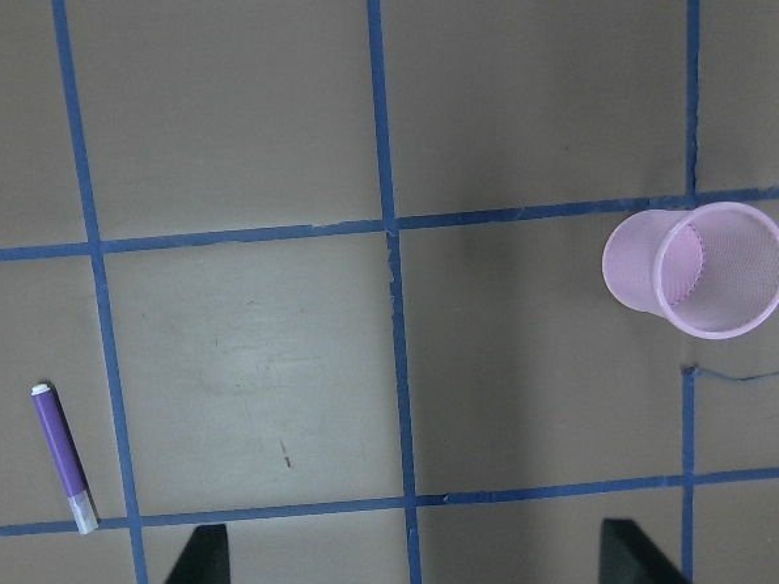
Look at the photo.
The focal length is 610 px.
forward gripper travel left to the purple pen at [53, 422]	13.2 in
the purple pen at [53, 422] lateral offset from jaws	10.8 in to the left
